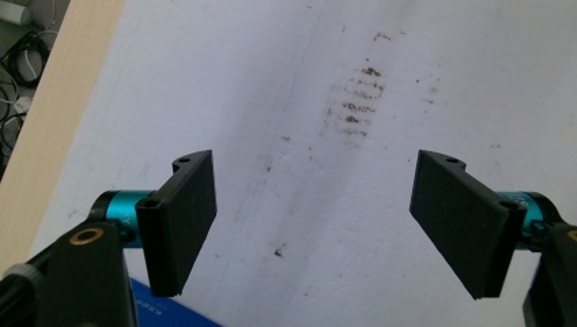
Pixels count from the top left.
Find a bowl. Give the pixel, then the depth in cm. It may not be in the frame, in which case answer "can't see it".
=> can't see it
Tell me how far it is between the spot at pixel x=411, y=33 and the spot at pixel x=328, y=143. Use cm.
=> 12.0 cm.
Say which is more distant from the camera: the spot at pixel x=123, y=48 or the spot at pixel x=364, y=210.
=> The spot at pixel x=123, y=48.
